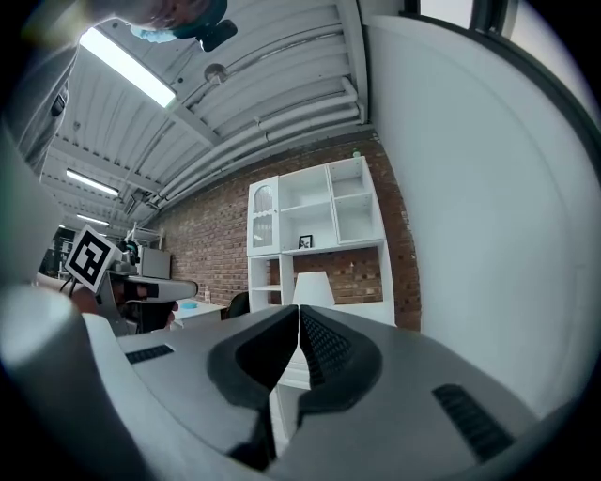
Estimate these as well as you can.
Input: From this vantage point, how far off is the lamp @ column 312, row 290 (inches)?
Output: 25.9
Input: how far behind point column 322, row 355, depth-wise, is point column 185, row 212 (inches)?
Output: 80.2
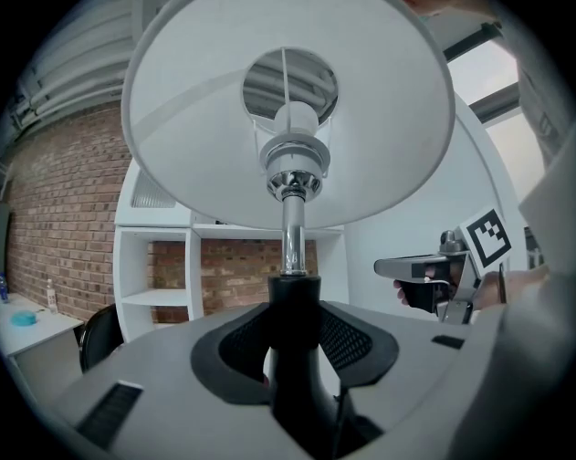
Input: From this vantage point, how far off is point column 208, row 240 (inches)?
Output: 27.2
